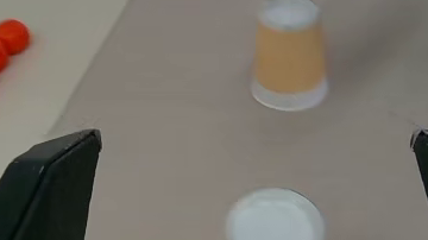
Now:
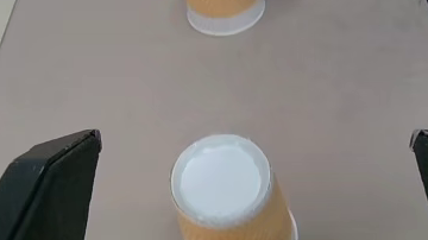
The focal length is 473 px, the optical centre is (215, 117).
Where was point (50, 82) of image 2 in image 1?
[114, 131]
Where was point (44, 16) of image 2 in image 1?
[119, 73]
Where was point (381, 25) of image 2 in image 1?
out of view
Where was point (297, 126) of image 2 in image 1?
[348, 205]
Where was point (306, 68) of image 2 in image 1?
[362, 152]
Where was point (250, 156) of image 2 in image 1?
[305, 213]
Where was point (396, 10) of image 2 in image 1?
out of view
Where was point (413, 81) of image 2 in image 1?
out of view
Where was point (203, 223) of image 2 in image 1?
out of view
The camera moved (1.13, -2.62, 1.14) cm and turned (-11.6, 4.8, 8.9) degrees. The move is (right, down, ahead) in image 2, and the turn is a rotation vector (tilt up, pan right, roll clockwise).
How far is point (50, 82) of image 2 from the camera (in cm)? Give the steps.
Same point in image 1: (114, 131)
Lens distortion: small
Corrected for the turn = (114, 131) rotated by (11.6, -4.8, -8.9) degrees = (66, 53)
Disparity in y = 53 - 82 = -29 px
Pixels from centre = 53 - 117 = -64 px
Depth = (focal length * move down - pixels from centre * move ahead) / disparity = (473 * (-2.62) - (-64) * 1.14) / (-29) = (-1239.26 - (-72.96)) / (-29) = -1166.3 / (-29) = 40.2 cm
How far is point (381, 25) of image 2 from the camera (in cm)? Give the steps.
Same point in image 1: out of view, so can't triangulate
Depth by eye: about 38.7 cm
